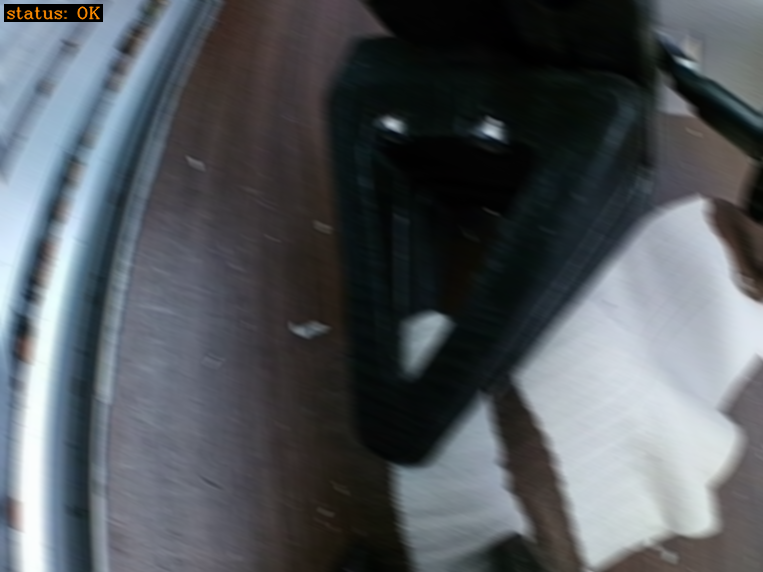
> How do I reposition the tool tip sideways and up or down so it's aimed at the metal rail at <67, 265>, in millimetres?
left 101, up 61
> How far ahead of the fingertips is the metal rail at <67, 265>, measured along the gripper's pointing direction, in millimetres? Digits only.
30
